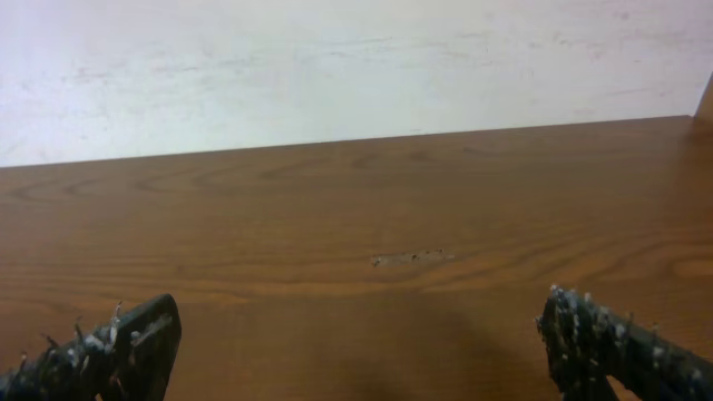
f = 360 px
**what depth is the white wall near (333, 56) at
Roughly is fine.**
Approx. 52 cm.

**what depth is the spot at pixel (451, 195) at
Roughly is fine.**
Approx. 44 cm.

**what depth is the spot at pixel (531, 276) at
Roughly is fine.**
Approx. 32 cm.

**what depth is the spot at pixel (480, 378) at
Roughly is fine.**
Approx. 24 cm.

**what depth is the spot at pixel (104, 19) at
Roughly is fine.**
Approx. 50 cm.

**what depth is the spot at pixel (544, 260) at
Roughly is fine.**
Approx. 33 cm.

